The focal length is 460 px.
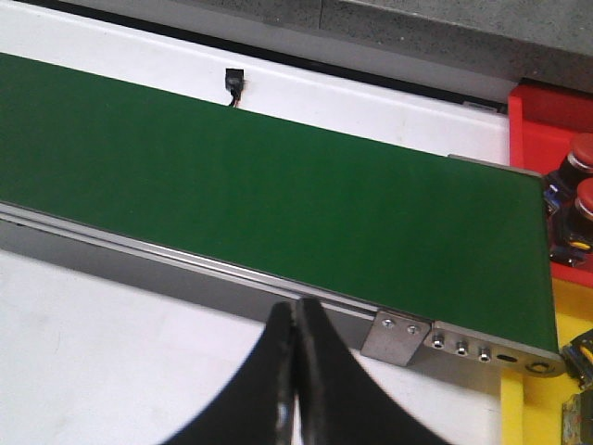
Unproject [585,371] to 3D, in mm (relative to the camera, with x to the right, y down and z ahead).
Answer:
(200, 109, 315)

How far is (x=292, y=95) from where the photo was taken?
519 mm

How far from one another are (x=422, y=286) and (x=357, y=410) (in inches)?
9.39

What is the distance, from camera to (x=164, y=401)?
30.8cm

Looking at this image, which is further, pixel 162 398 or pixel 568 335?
pixel 568 335

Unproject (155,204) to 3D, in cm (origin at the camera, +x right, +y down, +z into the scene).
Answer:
(-9.7, -0.5, 32.2)

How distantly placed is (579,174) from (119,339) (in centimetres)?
38.9

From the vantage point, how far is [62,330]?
33.4 cm

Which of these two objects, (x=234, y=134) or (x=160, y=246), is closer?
(x=160, y=246)

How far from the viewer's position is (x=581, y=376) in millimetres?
325

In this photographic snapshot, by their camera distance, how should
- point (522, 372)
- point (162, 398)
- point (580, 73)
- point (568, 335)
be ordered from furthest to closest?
point (580, 73)
point (568, 335)
point (162, 398)
point (522, 372)

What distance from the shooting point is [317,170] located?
35.3 centimetres

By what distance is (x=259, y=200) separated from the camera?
331mm

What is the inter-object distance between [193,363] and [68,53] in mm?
412

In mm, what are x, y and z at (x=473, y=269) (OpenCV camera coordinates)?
(120, 38, 306)

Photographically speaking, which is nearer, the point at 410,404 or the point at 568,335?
the point at 410,404

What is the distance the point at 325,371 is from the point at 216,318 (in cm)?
27.9

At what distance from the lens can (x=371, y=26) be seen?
1.575ft

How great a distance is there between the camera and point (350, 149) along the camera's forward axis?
14.53 inches

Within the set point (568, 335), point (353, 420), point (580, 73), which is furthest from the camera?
point (580, 73)

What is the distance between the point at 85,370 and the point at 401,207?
0.250 m

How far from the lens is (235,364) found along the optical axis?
0.327 meters

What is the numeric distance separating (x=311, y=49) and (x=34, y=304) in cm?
39.0
